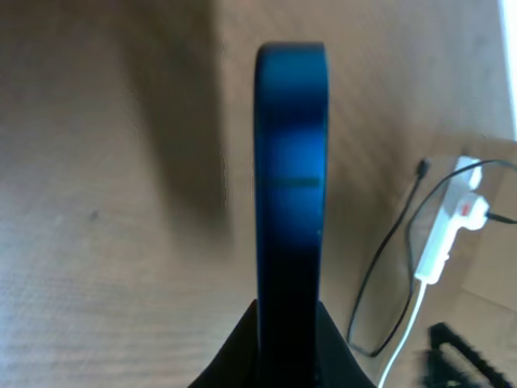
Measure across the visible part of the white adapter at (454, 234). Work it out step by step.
Real span ≈ 19.4 cm
Opposite edges: (436, 282), (481, 167)
Span in the image = √((481 − 436)² + (282 − 167)²) = 123 px
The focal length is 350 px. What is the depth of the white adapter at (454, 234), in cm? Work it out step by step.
Distance = focal length × real span ÷ span in the image = 350 × 19.4 ÷ 123 = 55.2 cm
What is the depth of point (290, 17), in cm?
20.8
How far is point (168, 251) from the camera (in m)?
0.190
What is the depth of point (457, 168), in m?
0.552
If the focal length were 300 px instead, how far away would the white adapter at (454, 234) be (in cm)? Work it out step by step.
Distance = focal length × real span ÷ span in the image = 300 × 19.4 ÷ 123 = 47.3 cm
